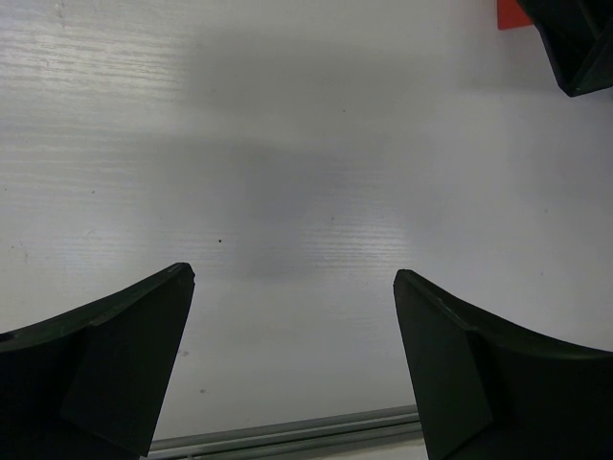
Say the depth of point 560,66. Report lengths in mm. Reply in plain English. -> It's 166 mm away.
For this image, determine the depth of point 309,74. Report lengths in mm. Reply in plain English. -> I'd estimate 220 mm.
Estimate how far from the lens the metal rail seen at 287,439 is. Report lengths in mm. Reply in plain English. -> That's 324 mm.
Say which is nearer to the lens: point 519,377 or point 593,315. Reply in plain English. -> Point 519,377, by the look of it.
